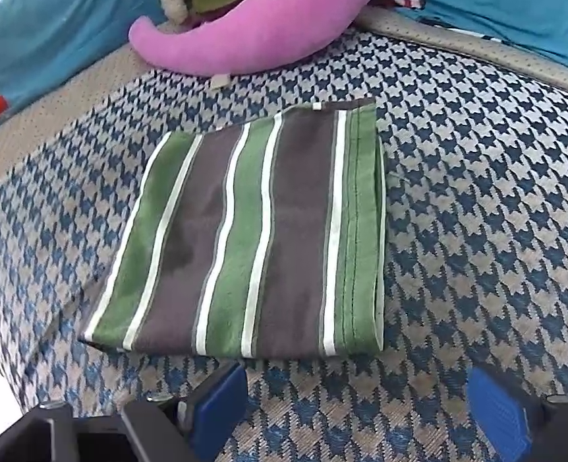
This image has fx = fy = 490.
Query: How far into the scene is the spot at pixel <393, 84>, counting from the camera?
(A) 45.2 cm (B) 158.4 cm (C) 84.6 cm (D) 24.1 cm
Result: A
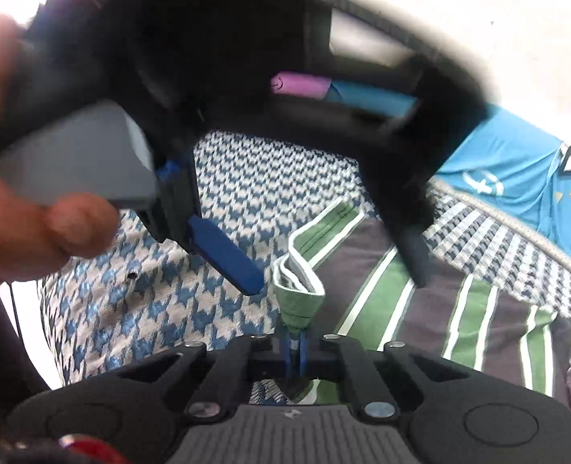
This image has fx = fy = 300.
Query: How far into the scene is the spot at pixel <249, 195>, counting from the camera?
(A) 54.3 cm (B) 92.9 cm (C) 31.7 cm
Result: C
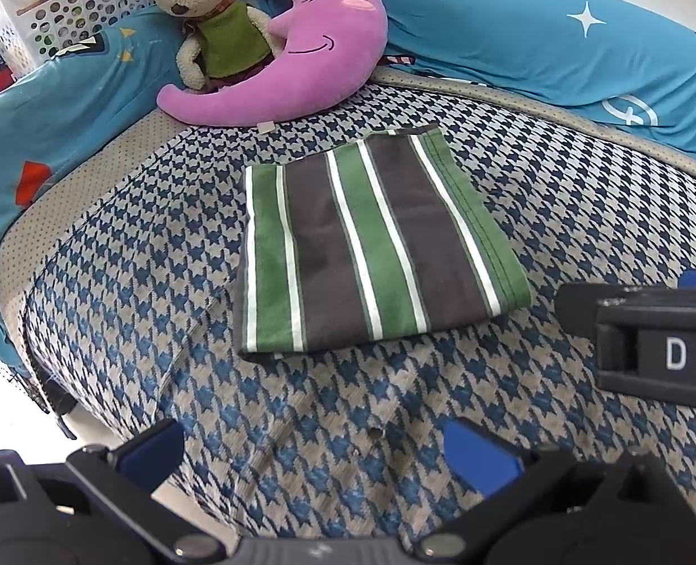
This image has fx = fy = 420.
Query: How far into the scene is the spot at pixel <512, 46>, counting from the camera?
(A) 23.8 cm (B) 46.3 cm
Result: B
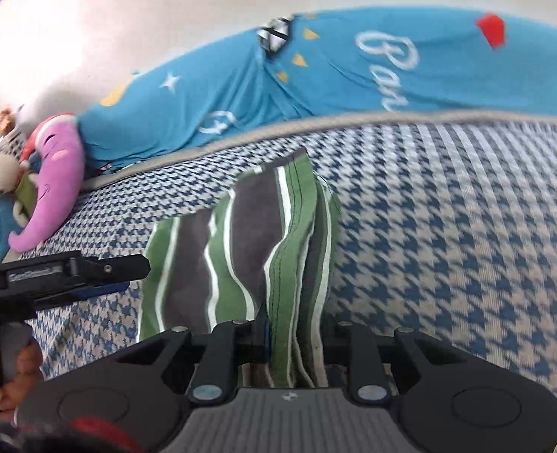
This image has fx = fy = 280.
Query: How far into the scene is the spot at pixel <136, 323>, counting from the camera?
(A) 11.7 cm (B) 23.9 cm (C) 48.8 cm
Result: B
